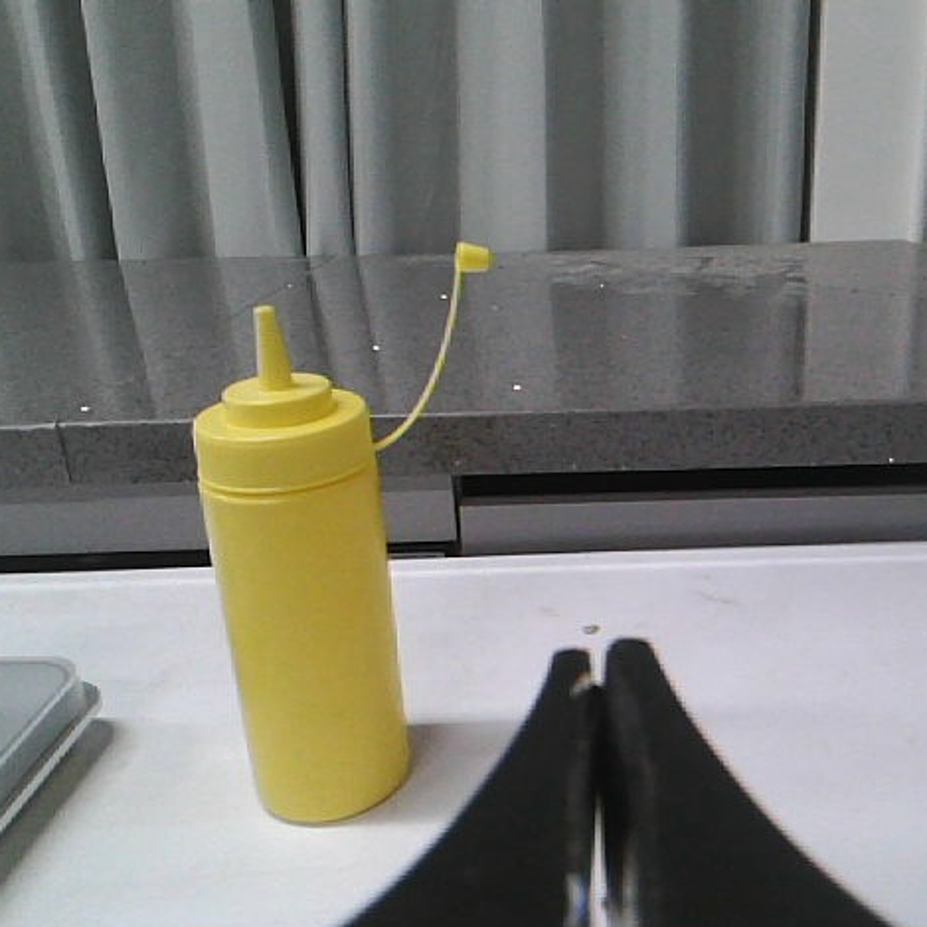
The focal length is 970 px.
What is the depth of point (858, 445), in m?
0.574
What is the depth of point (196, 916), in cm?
34.8
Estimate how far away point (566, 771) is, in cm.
8.8
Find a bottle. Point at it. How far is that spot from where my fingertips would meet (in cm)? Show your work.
Where the fingertips would meet: at (625, 718), depth ≈ 11.7 cm
Bottle: at (287, 465), depth ≈ 32.1 cm
Ahead = object depth - fingertip depth = 32.1 - 11.7 = 20.4 cm
Right of the fingertips ≈ -10.6 cm
Down from the fingertips ≈ -2.7 cm
Distance = √(ahead² + right² + down²) = √(20.4² + (-10.6)² + (-2.7)²) = 23.1 cm
